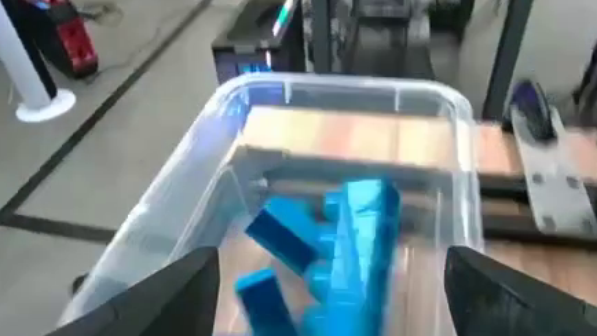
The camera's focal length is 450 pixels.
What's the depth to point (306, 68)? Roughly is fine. Approx. 1.7 m
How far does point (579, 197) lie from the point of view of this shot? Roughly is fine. Approx. 0.4 m
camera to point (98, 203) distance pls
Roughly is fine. Approx. 1.7 m
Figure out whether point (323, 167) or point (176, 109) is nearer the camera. Point (323, 167)
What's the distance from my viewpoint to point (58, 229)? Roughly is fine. Approx. 1.6 m
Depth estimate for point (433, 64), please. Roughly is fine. Approx. 2.2 m
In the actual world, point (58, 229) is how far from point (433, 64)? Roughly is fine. Approx. 1.8 m
